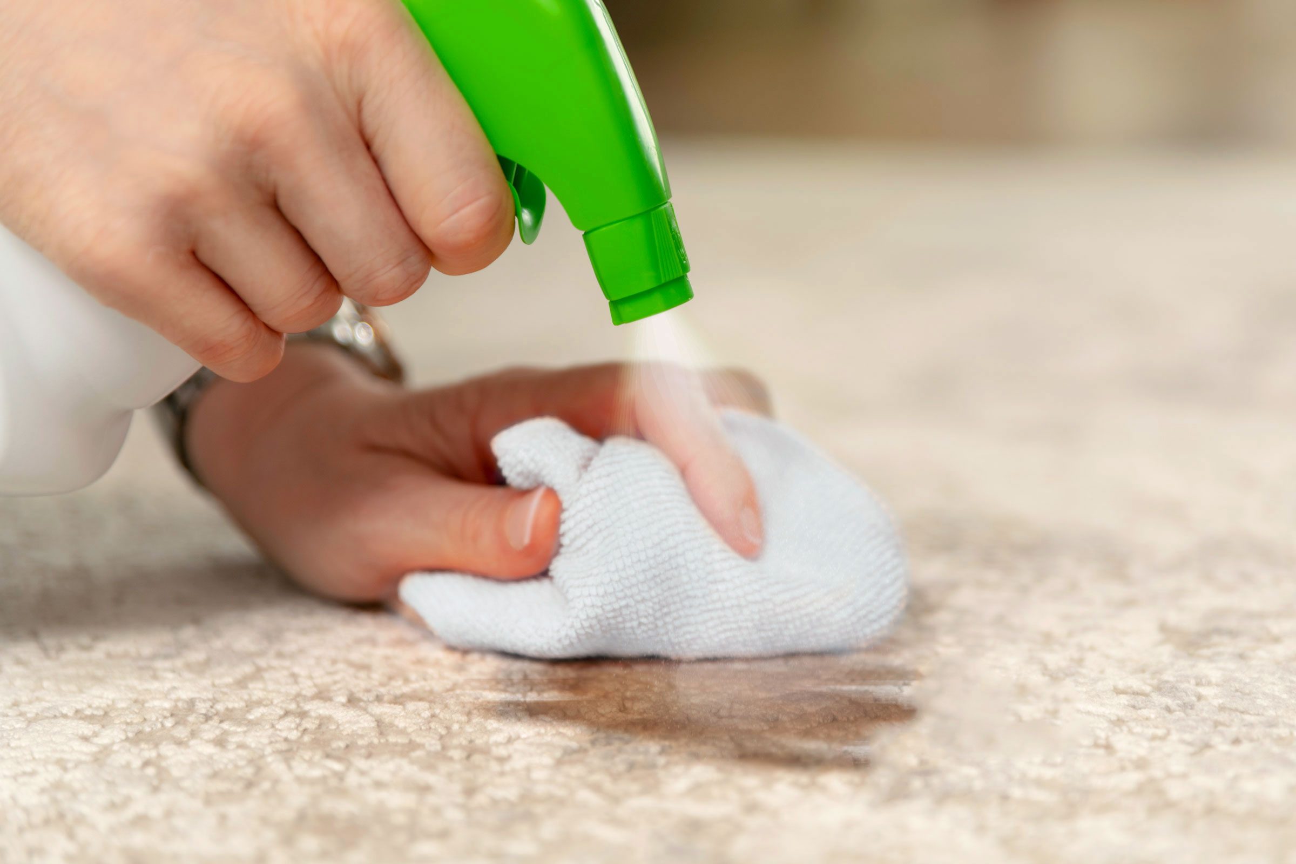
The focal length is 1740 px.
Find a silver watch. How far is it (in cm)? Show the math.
Pixel: (335, 330)
Edges: (159, 424), (386, 328)
Size in the image = sqrt((386 - 159)^2 + (424 - 328)^2) = 246 px
Physical size: about 7.2 cm
Distance = focal length * physical size / size in the image = 1740 * 7.2 / 246 = 50.9 cm
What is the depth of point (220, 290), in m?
0.38
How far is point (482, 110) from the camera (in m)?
0.37
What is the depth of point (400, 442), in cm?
44.4
